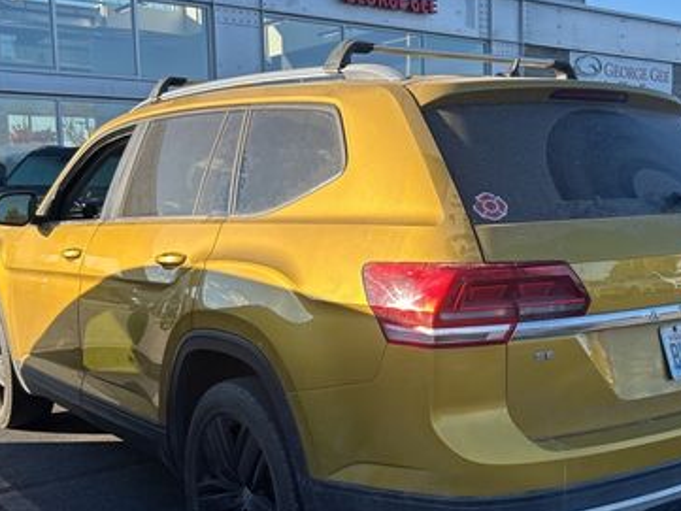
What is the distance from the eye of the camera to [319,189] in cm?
306

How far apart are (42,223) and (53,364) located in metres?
0.74

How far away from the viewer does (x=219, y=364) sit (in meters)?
3.38

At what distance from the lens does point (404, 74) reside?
3.25 m

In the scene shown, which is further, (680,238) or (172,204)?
(172,204)

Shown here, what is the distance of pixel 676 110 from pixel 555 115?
772 millimetres

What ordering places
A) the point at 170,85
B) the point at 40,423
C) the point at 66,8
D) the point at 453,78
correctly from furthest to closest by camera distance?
the point at 66,8 > the point at 40,423 > the point at 170,85 > the point at 453,78

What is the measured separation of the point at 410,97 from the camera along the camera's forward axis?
2.94 m

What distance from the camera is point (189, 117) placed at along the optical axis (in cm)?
401

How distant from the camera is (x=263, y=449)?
3010 mm

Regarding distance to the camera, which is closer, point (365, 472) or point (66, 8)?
point (365, 472)

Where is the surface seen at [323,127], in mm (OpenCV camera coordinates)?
(-54, -431, 3183)

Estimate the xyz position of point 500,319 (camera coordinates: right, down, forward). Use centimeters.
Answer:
(43, 17, 250)

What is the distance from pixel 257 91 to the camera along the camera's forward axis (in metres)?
3.64

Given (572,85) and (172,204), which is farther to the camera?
(172,204)

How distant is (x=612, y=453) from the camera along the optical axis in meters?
2.58

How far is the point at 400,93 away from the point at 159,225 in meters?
1.30

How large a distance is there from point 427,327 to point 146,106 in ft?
7.75

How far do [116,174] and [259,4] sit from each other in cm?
1465

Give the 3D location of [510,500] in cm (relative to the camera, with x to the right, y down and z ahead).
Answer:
(46, 66, 246)

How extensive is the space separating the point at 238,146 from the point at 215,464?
3.88ft

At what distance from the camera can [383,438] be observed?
8.51 feet

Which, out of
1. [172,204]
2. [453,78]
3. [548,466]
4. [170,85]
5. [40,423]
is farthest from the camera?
[40,423]
